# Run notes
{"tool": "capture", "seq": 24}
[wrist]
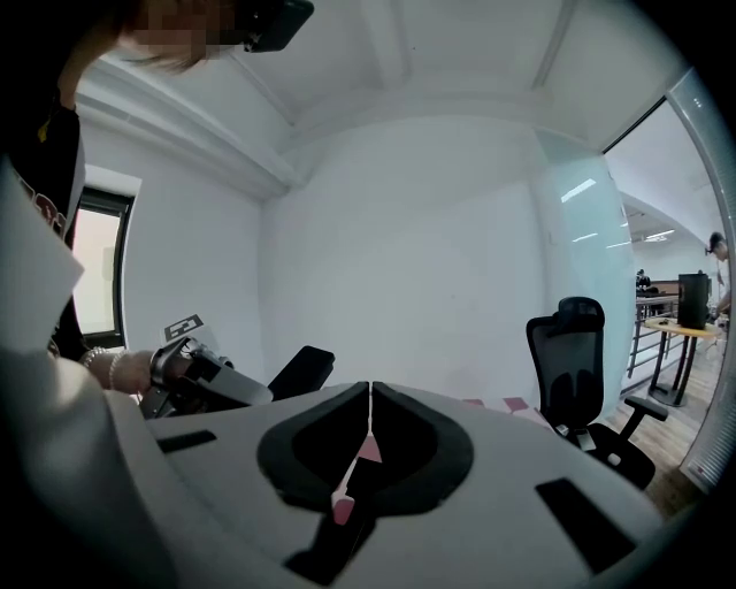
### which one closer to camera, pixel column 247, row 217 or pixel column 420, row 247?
pixel column 420, row 247

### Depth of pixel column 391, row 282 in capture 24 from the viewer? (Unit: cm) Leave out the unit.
112.1

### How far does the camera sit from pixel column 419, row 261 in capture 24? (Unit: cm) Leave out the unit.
106.7

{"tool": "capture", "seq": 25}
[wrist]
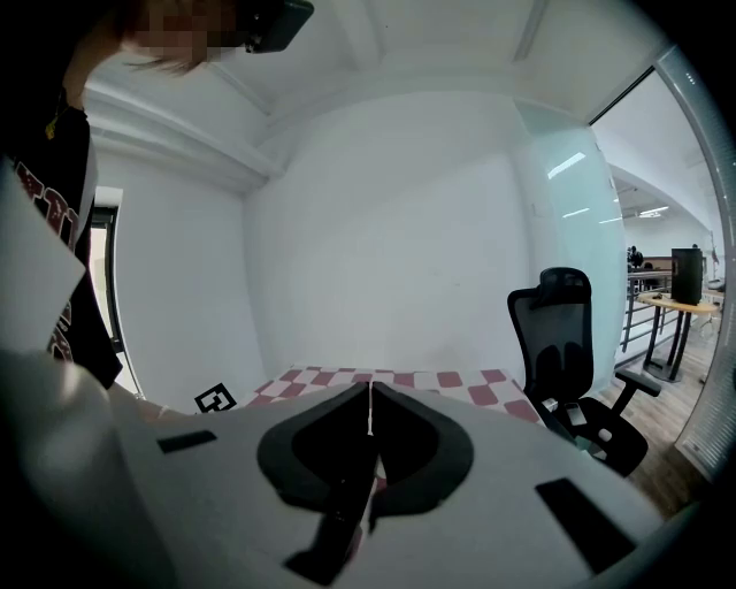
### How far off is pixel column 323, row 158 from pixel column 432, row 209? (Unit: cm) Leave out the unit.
93.5

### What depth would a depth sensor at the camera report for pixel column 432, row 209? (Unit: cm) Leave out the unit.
98.4

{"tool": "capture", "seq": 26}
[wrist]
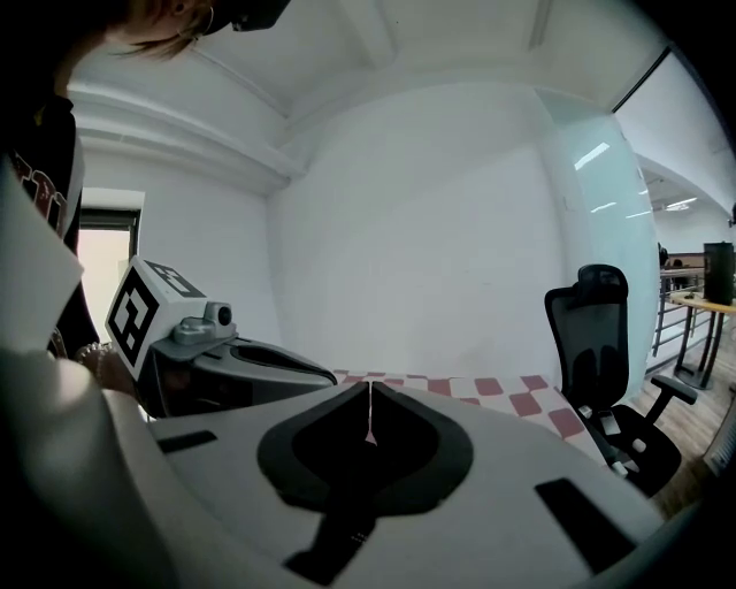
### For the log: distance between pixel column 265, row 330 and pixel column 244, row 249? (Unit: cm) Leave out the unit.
76.9

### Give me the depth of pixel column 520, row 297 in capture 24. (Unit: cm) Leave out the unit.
88.5

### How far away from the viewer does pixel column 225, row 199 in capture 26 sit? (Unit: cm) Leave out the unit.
112.7

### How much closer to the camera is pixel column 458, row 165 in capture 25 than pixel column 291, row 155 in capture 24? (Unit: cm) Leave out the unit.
49.7

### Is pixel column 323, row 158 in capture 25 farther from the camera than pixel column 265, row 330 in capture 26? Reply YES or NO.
NO

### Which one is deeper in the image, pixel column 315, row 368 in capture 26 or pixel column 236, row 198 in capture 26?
pixel column 236, row 198 in capture 26

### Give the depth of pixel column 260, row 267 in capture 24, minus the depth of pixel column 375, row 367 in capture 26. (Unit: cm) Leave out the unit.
24.2

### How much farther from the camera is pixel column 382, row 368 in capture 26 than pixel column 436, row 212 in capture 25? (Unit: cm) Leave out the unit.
23.2

